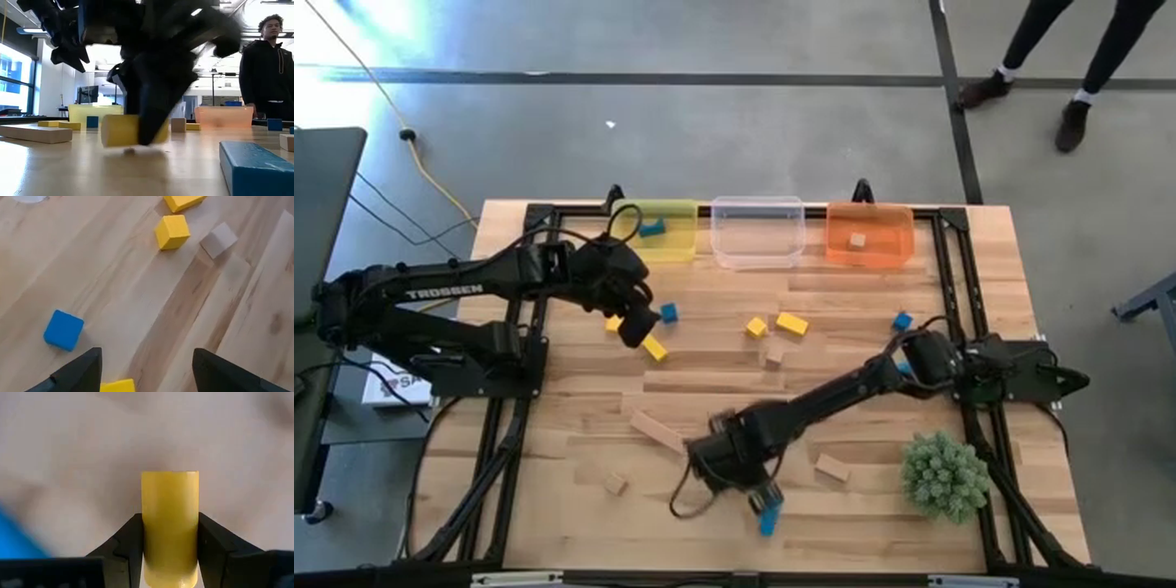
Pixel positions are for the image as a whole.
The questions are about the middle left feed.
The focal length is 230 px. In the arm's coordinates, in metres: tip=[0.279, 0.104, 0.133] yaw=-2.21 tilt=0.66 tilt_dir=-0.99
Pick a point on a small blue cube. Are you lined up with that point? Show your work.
Small blue cube: pixel (63, 330)
Spot straight below the gripper: (105, 373)
Offset right in the picture ≈ -0.045 m
Offset up in the picture ≈ 0.039 m
Picture right, in the arm's axes = (cos(yaw), sin(yaw)) = (cos(-2.21), sin(-2.21)) = (-0.597, -0.803)
Picture up, in the arm's axes = (-sin(yaw), cos(yaw)) = (0.803, -0.597)
Move = offset right · picture right + offset up · picture up = -0.045 · (-0.597, -0.803) + 0.039 · (0.803, -0.597) = (0.058, 0.013) m
Goal = tip + move = (0.279, 0.104) + (0.058, 0.013) = (0.337, 0.117) m
Distance to move = √(0.058² + 0.013²) = 0.059 m
Lined up (within 0.02 m)? 0.059 ≥ 0.02, so no
